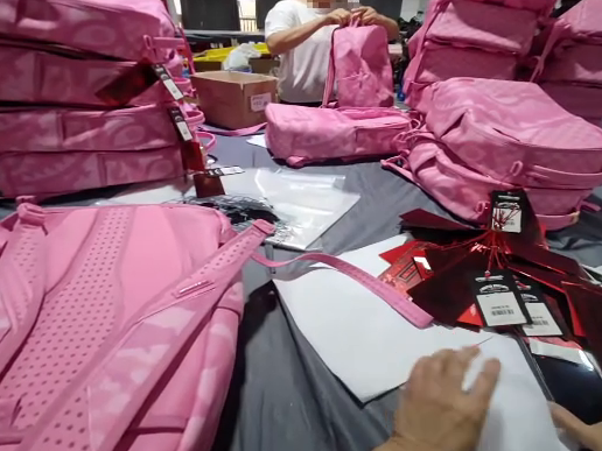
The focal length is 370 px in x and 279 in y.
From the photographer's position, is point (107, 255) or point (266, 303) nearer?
point (107, 255)

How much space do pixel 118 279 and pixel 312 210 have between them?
0.45 m

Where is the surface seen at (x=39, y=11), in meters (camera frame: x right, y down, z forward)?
(-0.482, -0.524, 0.639)

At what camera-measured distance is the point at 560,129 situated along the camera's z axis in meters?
0.77

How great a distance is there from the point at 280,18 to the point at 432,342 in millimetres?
1534

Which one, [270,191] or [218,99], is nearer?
[270,191]

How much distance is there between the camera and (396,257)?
25.72 inches

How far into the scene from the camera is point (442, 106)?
2.863 feet

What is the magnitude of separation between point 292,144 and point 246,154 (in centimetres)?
18.5

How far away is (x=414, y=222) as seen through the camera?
769mm

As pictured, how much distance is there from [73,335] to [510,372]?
0.50 m

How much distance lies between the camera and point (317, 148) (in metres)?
1.02

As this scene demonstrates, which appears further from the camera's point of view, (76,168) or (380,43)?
(380,43)

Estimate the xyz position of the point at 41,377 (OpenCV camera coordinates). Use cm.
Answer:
(-22.7, 17.5, 35.0)

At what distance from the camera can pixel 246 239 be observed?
0.49 metres

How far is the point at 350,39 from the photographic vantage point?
1.21 metres

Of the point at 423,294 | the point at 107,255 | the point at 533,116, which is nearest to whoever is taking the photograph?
the point at 107,255

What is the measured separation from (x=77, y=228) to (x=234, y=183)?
0.47m

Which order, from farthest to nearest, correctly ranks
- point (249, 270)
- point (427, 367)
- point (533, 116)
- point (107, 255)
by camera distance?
point (533, 116)
point (249, 270)
point (107, 255)
point (427, 367)

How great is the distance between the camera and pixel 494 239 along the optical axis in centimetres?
61.1

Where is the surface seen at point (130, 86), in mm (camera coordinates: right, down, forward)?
(-370, -403, 773)

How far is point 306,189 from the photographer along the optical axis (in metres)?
0.90

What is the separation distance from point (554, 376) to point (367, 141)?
32.10 inches
